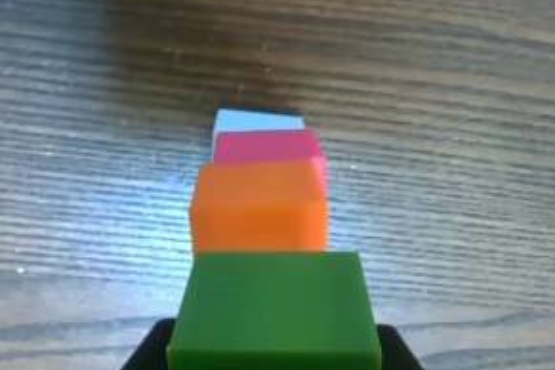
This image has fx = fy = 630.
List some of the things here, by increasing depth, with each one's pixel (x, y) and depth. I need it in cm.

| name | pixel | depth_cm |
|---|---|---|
| orange cube | [252, 206] | 12.1 |
| pink cube | [277, 145] | 14.8 |
| light blue cube | [226, 119] | 18.7 |

